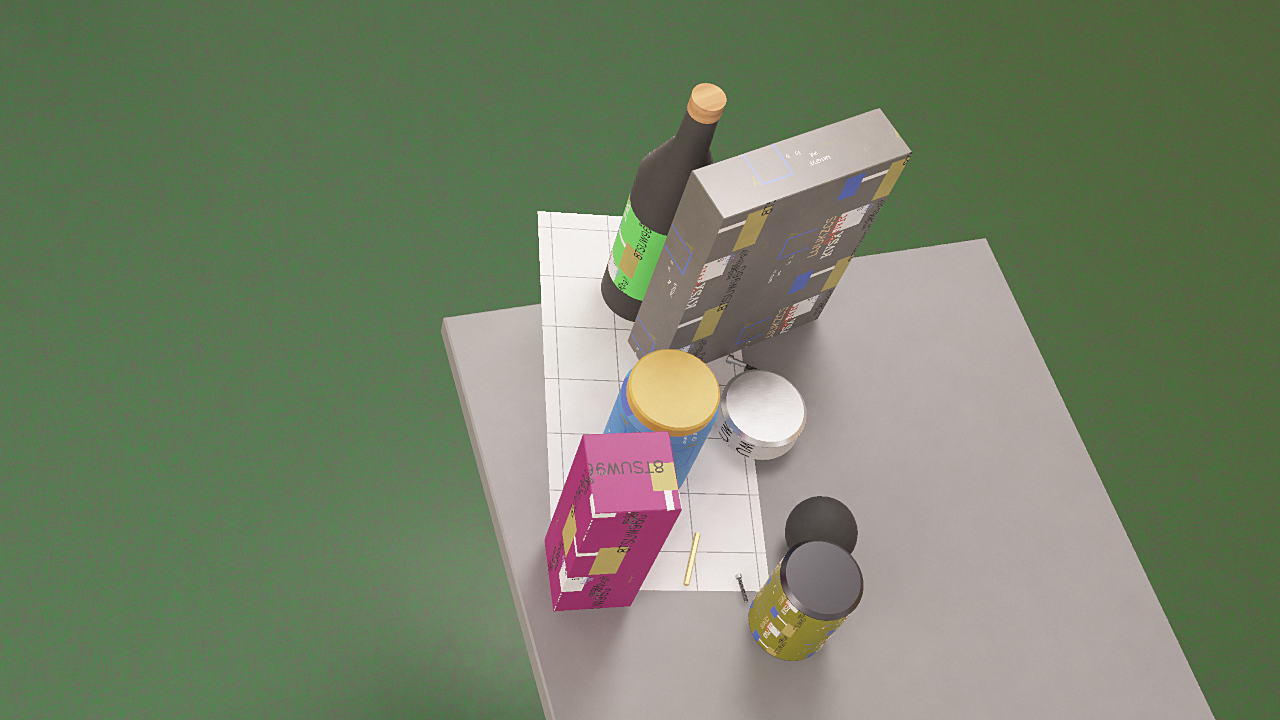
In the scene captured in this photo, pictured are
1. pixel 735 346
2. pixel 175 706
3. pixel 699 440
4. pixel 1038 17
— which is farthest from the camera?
pixel 1038 17

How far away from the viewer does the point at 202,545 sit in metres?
2.061

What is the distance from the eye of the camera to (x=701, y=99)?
4.119 ft

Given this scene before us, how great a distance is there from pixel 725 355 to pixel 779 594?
1.000 ft

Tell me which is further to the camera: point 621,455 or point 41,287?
point 41,287

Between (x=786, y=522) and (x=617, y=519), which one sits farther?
(x=786, y=522)

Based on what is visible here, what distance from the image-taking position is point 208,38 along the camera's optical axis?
8.227ft

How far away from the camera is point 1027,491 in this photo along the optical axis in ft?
4.872

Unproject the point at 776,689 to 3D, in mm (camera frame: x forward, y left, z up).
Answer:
(1325, -121, -292)

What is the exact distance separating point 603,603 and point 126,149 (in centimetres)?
141.3

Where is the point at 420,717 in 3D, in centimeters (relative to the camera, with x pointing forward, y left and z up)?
(200.2, 29.4, -47.8)

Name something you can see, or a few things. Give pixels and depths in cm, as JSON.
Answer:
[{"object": "ball", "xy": [822, 523], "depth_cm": 134.5}]

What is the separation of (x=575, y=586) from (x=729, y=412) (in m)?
0.248

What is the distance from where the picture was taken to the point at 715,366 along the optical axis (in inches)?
58.45

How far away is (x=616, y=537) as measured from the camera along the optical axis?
119.2cm

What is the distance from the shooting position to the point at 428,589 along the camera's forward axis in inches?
82.47

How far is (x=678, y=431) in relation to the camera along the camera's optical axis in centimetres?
127.3

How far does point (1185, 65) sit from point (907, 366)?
1.747 m
